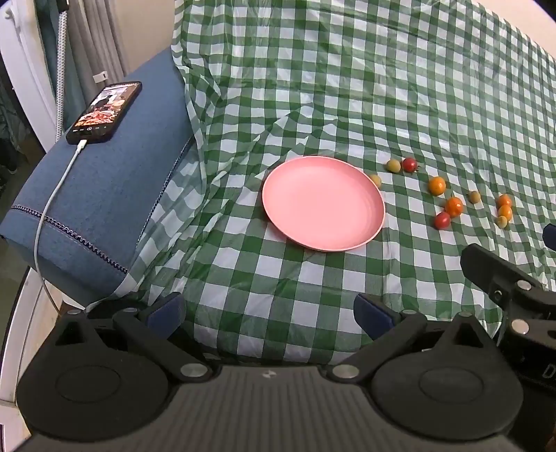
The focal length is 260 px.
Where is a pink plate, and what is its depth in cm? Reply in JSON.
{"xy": [325, 204], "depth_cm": 41.2}
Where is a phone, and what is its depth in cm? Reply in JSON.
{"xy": [97, 123], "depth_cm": 27.4}
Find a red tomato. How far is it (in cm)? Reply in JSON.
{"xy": [443, 220], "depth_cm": 37.9}
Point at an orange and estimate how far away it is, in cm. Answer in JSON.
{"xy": [437, 184], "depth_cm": 42.3}
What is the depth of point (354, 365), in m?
0.061
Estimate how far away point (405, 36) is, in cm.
46.2
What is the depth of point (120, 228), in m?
0.277
